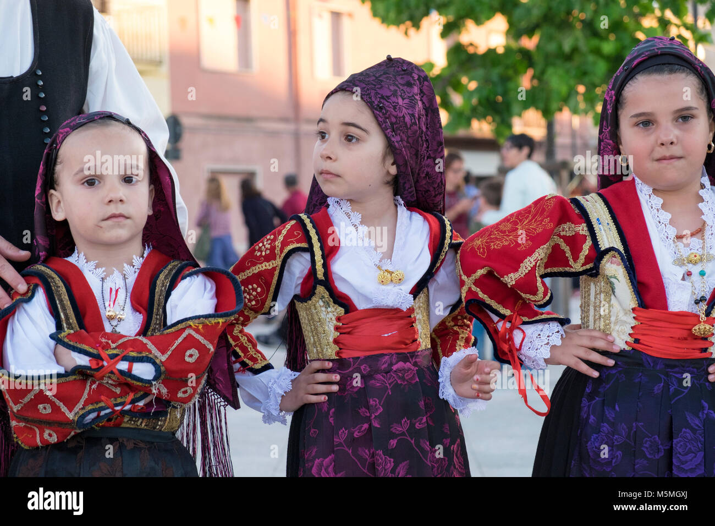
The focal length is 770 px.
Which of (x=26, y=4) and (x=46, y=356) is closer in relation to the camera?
(x=46, y=356)

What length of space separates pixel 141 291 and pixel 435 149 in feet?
3.04

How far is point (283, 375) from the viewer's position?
7.11 ft

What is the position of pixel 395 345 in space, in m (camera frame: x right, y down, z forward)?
(0.10, 0.22, 2.11)

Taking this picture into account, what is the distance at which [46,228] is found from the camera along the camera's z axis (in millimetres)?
1941

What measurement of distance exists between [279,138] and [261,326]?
267 inches

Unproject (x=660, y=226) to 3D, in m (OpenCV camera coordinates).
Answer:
(0.80, -0.10, 2.05)

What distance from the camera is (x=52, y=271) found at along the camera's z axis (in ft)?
6.07

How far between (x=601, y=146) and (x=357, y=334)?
0.87 meters

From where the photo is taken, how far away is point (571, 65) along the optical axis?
6.45 meters

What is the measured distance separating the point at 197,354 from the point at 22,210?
0.70 metres

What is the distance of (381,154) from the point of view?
214 centimetres

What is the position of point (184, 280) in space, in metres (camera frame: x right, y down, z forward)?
(-0.42, 0.04, 1.90)

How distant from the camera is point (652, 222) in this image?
6.75 feet

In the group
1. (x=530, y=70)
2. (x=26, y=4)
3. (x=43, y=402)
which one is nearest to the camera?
(x=43, y=402)

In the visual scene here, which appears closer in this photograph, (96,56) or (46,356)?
(46,356)

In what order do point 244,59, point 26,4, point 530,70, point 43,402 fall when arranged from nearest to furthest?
point 43,402 → point 26,4 → point 530,70 → point 244,59

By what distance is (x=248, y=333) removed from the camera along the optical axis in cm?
220

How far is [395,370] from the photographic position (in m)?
2.09

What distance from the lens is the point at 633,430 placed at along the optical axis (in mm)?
1966

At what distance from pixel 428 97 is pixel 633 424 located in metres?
1.06

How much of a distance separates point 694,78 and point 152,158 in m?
1.42
